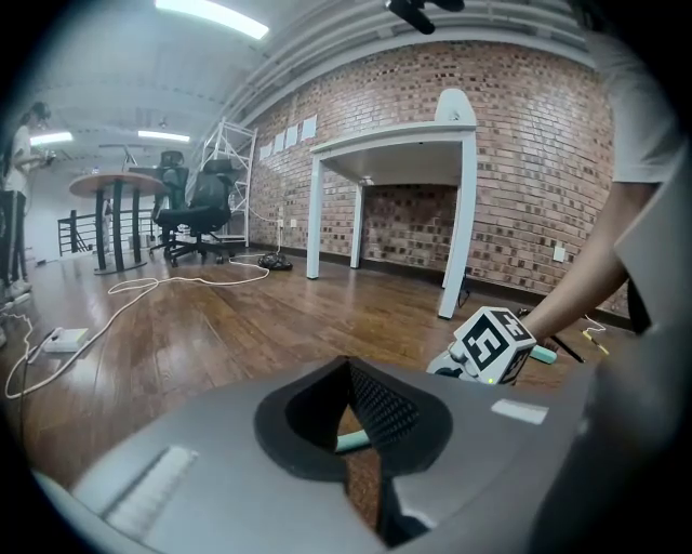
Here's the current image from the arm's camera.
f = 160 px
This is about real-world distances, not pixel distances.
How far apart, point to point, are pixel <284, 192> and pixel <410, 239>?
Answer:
My estimate is 155 cm.
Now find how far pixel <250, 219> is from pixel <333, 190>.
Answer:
Looks like 163 cm.
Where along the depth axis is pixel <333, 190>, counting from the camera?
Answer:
I'd say 142 cm.
